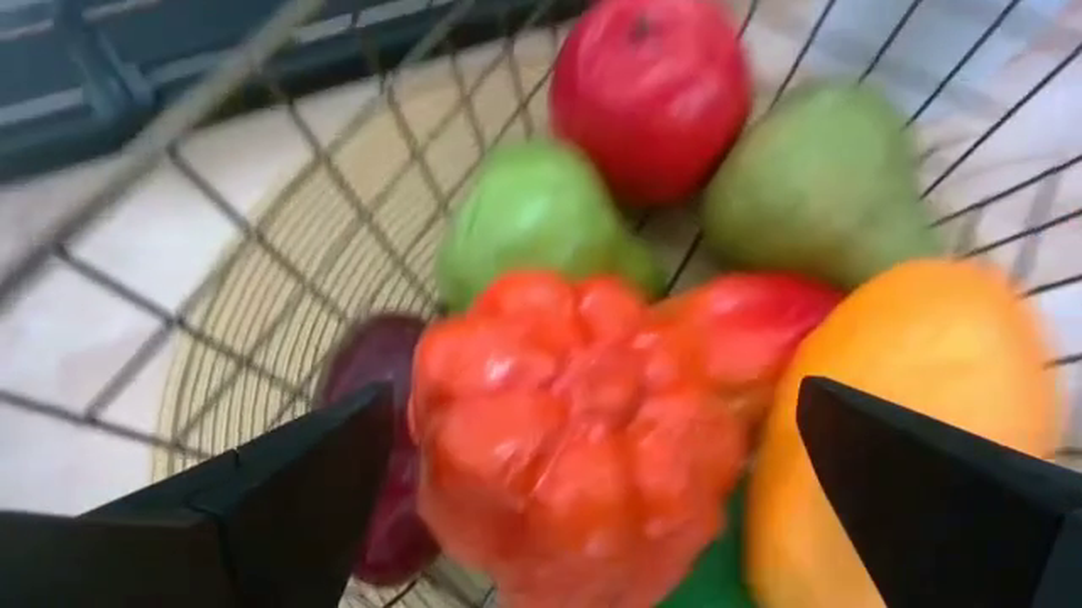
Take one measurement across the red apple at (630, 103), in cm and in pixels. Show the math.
Real size: about 7.6 cm
Edge pixels: (550, 103), (751, 103)
Size in the image = 751 - 550 = 201 px
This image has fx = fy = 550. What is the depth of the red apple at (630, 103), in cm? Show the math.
Distance from the camera = focal length * real size / size in the image = 550 * 7.6 / 201 = 20.8 cm
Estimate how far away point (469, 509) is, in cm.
11.5
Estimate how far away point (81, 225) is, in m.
0.252
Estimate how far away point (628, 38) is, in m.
0.202
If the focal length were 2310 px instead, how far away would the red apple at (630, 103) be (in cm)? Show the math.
Distance from the camera = focal length * real size / size in the image = 2310 * 7.6 / 201 = 87.3 cm
